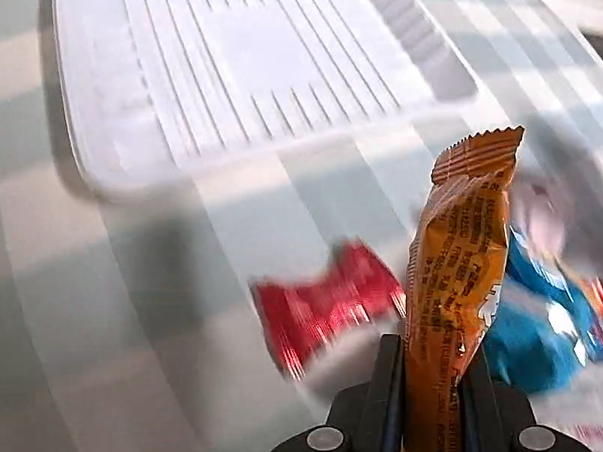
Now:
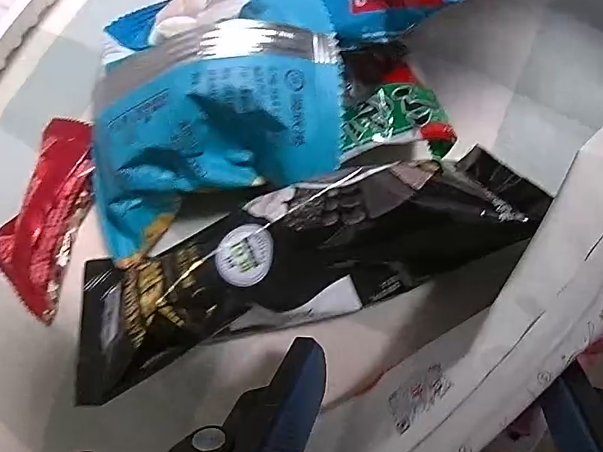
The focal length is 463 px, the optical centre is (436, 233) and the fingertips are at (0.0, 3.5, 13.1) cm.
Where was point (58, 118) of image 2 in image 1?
[364, 246]
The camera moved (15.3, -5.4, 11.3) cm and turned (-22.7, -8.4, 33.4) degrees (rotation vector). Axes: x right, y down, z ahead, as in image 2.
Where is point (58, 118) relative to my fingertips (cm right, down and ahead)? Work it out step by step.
Same point in image 1: (364, 246)
Lens distortion: too large to triangulate
Depth by eye ~ 16.2 cm
Right of the camera ~ -18.3 cm
Down from the camera ~ -5.5 cm
Offset = (right, down, depth) - fingertips = (-18.3, -5.5, 16.2) - (0.0, 3.5, 13.1) = (-18.3, -9.0, 3.1) cm
Is that point where the fingertips would close? no
